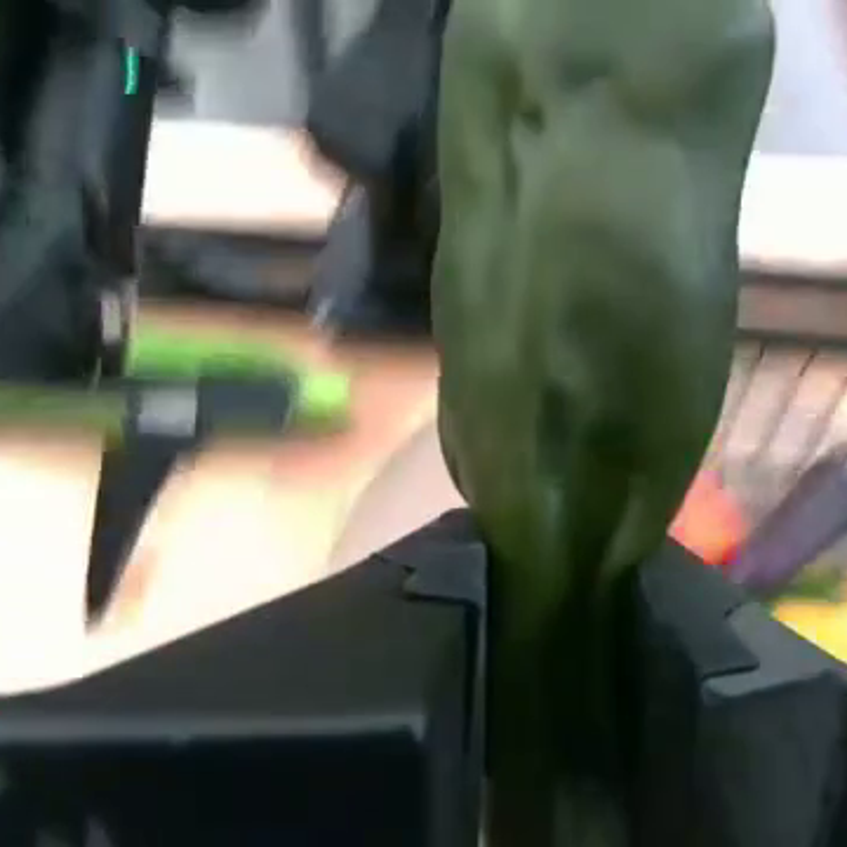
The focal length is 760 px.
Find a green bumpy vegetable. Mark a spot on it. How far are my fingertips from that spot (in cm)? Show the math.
Where the fingertips would meet: pixel (533, 554), depth ≈ 10.9 cm
Green bumpy vegetable: pixel (596, 283), depth ≈ 7.4 cm
Forward = object depth - fingertip depth = 7.4 - 10.9 = -3.5 cm
Right of the fingertips ≈ 0.3 cm
Down from the fingertips ≈ -3.2 cm
Distance = √(forward² + right² + down²) = √((-3.5)² + 0.3² + (-3.2)²) = 4.8 cm
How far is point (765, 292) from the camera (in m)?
0.53
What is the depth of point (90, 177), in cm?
22.8
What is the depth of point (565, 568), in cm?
8.0
